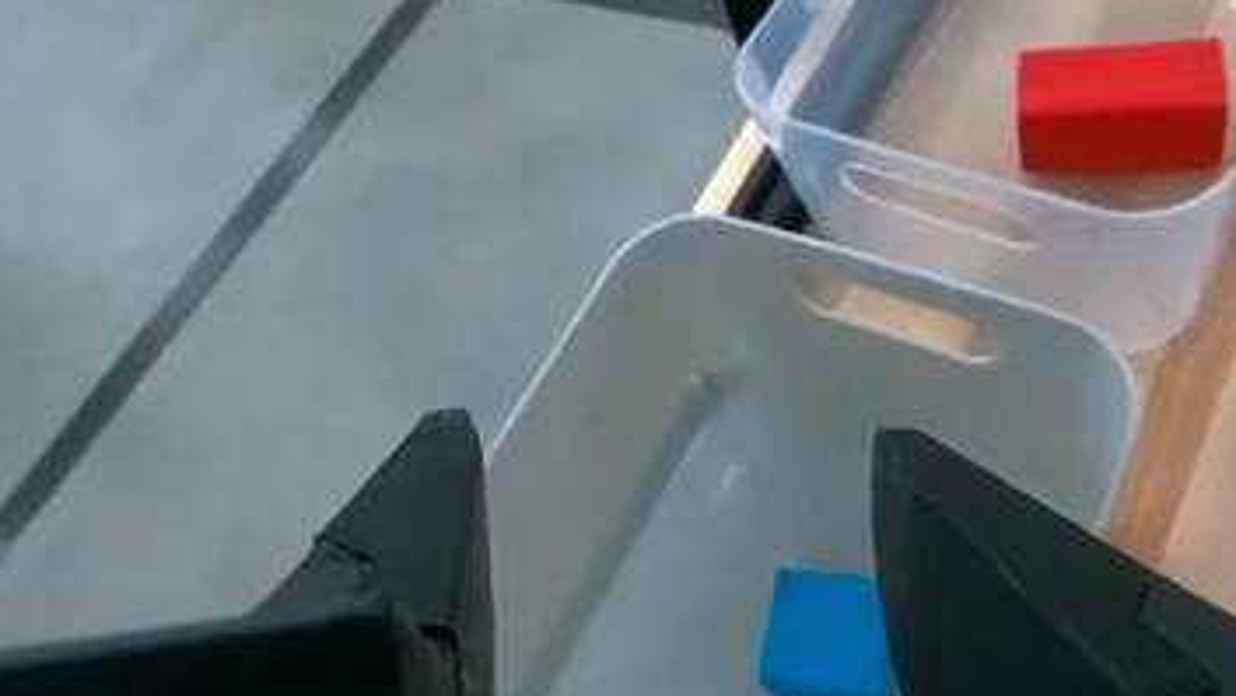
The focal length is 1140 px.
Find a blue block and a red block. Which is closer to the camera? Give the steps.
Blue block: pixel (828, 676), depth: about 27.6 cm
Red block: pixel (1125, 106), depth: about 34.1 cm
Comparison: 27.6 < 34.1
Answer: blue block
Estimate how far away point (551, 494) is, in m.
0.306
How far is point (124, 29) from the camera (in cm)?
232.7
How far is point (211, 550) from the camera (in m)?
1.515
